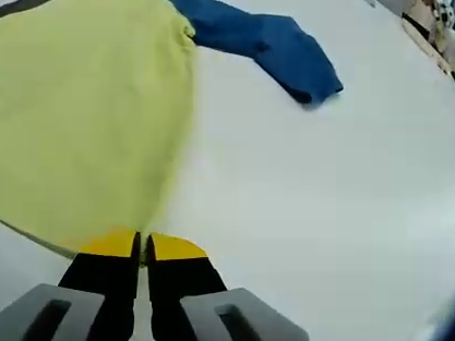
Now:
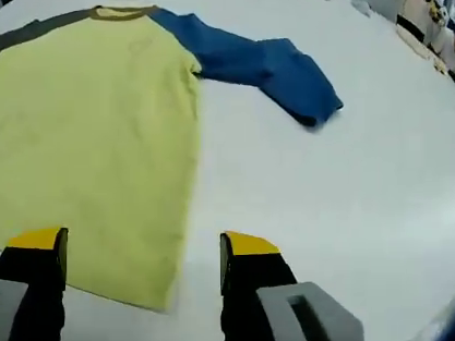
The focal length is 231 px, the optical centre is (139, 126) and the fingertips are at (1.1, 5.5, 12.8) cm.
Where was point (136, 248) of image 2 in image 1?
[126, 214]
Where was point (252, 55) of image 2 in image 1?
[249, 26]
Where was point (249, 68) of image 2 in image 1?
[245, 38]
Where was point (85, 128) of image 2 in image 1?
[79, 94]
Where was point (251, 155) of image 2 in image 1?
[245, 127]
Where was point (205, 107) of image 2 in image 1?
[201, 74]
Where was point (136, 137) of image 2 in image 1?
[129, 103]
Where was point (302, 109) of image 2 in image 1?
[298, 85]
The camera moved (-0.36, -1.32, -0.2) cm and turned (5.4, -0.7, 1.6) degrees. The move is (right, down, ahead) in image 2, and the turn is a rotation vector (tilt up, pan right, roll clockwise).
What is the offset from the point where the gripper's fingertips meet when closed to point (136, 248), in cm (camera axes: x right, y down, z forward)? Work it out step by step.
Same point in image 1: (126, 214)
Lens distortion: too large to triangulate
Estimated depth: about 15.2 cm
Right of the camera: about -0.2 cm
Down from the camera: about 8.9 cm
From the fingertips = (right, down, depth) - fingertips = (-0.2, 8.9, 15.2) - (1.1, 5.5, 12.8) = (-1.3, 3.4, 2.4) cm
Between the fingers? no
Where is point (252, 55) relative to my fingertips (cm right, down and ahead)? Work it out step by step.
Same point in image 1: (249, 26)
Lens distortion: too large to triangulate
Estimated depth: about 26.3 cm
Right of the camera: about 14.6 cm
Down from the camera: about -9.3 cm
From the fingertips = (right, down, depth) - fingertips = (14.6, -9.3, 26.3) - (1.1, 5.5, 12.8) = (13.5, -14.8, 13.5) cm
Between the fingers? no
